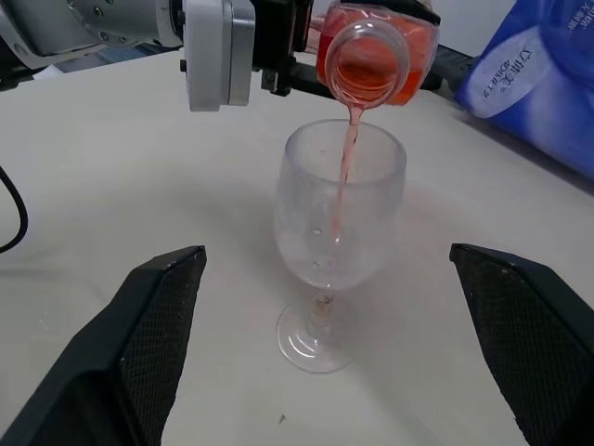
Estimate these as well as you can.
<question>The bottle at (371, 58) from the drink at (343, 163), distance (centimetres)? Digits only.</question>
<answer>5.5</answer>
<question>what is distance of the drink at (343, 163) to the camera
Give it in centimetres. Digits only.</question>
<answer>19.7</answer>
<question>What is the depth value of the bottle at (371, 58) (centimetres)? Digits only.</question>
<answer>15.9</answer>
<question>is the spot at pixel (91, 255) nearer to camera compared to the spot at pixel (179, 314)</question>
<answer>no</answer>
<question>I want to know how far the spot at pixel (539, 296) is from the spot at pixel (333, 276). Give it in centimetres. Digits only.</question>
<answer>13.4</answer>
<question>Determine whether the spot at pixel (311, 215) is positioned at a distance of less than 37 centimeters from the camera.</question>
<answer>yes</answer>
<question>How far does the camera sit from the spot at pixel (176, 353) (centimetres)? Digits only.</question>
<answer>7.9</answer>
